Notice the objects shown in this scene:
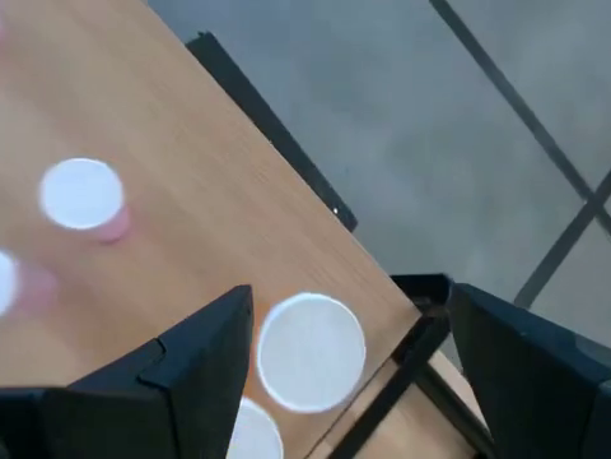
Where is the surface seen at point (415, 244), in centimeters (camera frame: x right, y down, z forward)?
(37.9, 5.0, 140.4)

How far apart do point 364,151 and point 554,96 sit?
97.0 centimetres

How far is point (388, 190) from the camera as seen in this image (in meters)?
1.399

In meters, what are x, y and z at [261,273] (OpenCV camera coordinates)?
(-0.024, 0.024, 0.228)

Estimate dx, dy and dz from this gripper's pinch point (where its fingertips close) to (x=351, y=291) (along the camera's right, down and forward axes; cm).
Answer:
(1.3, 1.8, 13.3)

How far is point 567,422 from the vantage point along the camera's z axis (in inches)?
2.45

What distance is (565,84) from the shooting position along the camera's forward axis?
174.7 cm

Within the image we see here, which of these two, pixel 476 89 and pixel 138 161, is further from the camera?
pixel 476 89

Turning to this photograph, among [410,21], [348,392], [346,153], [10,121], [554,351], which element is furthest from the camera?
[410,21]

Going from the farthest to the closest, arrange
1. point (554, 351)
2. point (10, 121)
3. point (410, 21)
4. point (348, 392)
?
point (410, 21), point (10, 121), point (348, 392), point (554, 351)

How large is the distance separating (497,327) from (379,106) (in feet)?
4.743

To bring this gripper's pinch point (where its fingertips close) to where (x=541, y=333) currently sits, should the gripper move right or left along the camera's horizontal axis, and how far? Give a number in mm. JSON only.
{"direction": "right", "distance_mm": 29}

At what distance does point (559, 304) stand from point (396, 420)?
1.472 metres

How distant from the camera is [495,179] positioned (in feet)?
5.078

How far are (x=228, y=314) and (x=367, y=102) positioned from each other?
143.1 cm

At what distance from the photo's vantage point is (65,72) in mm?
215

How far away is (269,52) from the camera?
133.9 cm

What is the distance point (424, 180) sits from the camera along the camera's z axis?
4.752 ft

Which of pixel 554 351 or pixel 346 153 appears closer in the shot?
pixel 554 351

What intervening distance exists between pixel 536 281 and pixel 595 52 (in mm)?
1148

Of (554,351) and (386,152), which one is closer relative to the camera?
(554,351)

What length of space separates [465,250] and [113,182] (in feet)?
4.802

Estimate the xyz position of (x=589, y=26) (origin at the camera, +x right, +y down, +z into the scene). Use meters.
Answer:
(1.327, -0.948, 1.857)

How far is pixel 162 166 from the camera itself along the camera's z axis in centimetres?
22.1

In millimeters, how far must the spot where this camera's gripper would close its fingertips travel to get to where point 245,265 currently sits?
126

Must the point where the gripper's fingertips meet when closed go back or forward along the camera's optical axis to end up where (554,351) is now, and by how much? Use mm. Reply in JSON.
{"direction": "back", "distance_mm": 42}

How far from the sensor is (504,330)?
0.257 feet
